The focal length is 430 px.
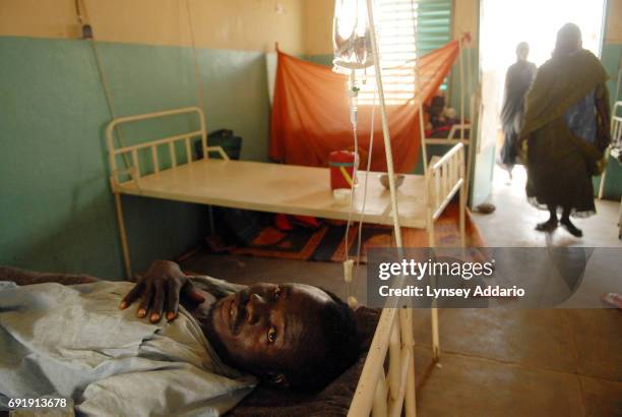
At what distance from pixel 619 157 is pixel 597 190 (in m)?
0.66

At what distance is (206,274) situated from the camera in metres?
2.87

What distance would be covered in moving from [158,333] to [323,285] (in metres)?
1.67

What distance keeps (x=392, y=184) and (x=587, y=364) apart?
166 cm

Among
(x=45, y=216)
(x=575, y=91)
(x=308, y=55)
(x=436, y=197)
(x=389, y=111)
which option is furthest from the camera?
(x=308, y=55)

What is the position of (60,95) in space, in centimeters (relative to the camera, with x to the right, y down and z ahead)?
(-127, -58, 216)

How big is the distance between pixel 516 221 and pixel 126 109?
3.16 m

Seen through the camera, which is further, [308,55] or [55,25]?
[308,55]

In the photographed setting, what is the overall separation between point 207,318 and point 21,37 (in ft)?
5.58

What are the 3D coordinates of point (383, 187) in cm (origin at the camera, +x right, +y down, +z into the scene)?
(40, -12, 236)

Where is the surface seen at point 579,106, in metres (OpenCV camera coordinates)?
(1.86, -0.71, 2.94)

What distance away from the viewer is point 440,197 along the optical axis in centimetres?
195

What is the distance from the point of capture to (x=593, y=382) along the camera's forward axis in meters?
1.82

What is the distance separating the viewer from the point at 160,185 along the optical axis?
250 cm

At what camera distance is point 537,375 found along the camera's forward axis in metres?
1.87

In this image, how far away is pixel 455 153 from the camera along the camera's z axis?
7.22 feet

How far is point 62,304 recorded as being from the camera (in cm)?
108

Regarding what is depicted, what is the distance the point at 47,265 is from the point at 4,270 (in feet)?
2.42

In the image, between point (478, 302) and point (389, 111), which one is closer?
point (478, 302)

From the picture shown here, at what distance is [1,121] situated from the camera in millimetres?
1918

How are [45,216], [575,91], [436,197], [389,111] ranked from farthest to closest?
[389,111]
[575,91]
[45,216]
[436,197]

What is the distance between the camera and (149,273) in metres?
1.23

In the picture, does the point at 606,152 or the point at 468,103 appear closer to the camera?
the point at 606,152
